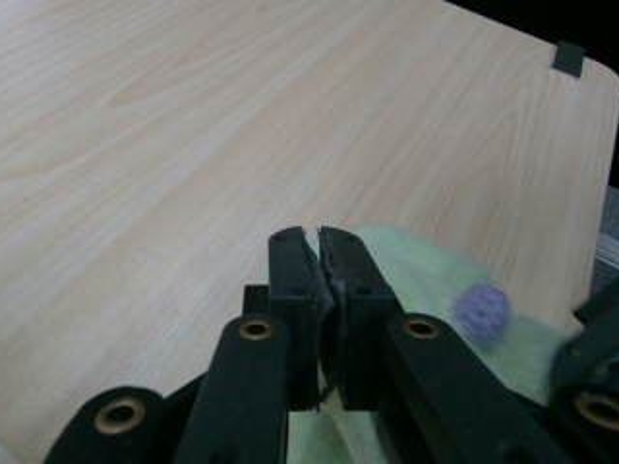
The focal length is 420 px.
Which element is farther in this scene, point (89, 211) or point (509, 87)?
point (509, 87)

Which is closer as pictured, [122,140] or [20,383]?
[20,383]

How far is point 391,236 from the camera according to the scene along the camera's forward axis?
0.653ft

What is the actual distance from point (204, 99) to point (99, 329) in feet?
0.47

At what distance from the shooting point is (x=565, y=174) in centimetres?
25.7

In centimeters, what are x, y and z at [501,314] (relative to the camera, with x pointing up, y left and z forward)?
(-3.5, -8.0, 18.2)

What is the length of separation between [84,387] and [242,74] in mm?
197

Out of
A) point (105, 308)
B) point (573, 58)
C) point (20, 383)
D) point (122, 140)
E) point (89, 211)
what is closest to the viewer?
point (20, 383)

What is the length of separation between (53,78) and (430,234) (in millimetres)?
222

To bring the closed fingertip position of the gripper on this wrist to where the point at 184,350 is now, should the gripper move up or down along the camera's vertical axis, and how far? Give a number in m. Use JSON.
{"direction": "down", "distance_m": 0.037}

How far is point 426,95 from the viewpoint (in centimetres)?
28.0

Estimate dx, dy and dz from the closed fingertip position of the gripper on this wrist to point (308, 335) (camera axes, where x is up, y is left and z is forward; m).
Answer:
(-0.012, 0.001, -0.036)

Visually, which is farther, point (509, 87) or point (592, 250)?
point (509, 87)

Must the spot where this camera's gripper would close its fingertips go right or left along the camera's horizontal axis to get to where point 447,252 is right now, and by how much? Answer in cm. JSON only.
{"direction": "right", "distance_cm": 6.3}

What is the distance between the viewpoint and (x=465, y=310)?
18.0 centimetres

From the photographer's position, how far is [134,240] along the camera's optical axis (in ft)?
0.58

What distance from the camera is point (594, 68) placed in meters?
0.34

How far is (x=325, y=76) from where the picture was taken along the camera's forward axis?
0.897 feet

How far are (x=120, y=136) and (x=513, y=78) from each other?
270 millimetres

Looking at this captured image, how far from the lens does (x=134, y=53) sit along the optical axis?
0.25 meters

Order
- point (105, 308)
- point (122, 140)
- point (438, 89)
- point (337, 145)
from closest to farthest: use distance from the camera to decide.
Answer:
point (105, 308) < point (122, 140) < point (337, 145) < point (438, 89)

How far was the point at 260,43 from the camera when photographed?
282mm

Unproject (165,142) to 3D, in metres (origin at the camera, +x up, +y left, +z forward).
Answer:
(0.047, 0.075, 0.213)

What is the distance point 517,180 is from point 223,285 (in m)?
0.18

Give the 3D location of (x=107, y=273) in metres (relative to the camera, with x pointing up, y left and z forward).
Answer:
(-0.017, 0.082, 0.165)

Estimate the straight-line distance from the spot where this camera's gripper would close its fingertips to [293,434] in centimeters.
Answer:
5.7

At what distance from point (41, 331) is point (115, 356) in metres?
0.03
